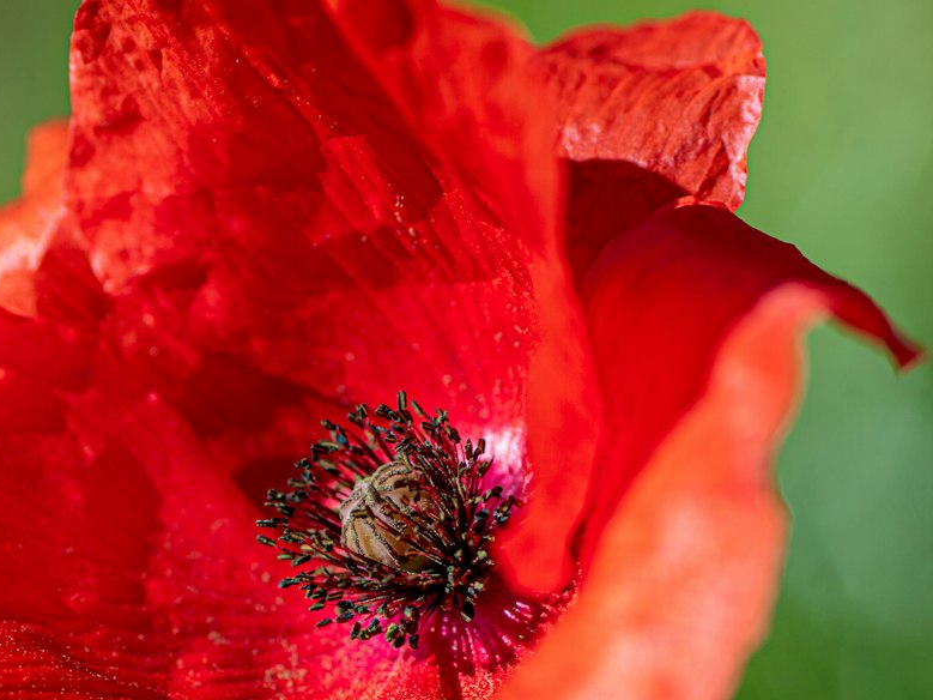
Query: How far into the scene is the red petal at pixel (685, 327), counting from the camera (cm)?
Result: 11.6
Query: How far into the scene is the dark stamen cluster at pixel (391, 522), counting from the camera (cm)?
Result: 14.9
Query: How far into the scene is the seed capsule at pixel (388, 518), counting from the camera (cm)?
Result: 14.9
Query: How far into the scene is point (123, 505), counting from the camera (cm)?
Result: 15.0
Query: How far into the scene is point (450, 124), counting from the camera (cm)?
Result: 12.4
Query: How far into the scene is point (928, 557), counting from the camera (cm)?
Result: 18.8
